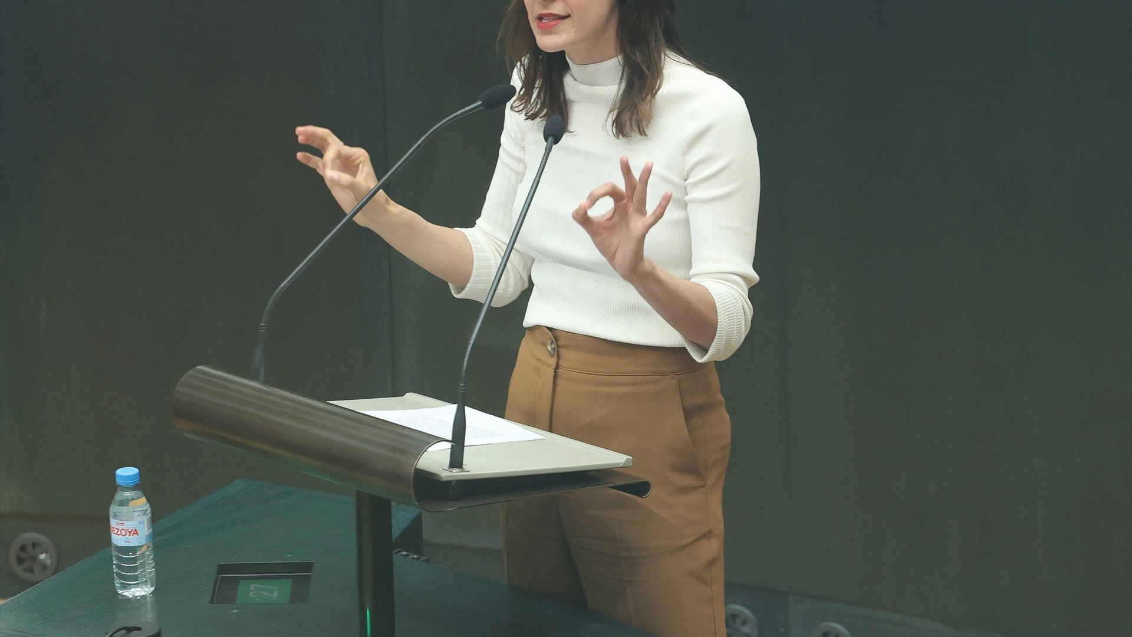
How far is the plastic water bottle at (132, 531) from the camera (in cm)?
968.8
